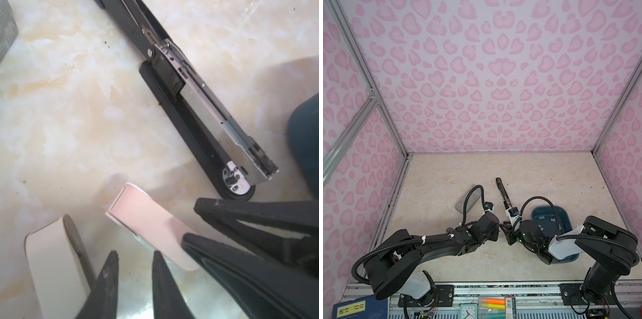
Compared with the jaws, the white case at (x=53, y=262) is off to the left.
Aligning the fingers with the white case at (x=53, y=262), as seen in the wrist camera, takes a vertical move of 0.4 centimetres down.
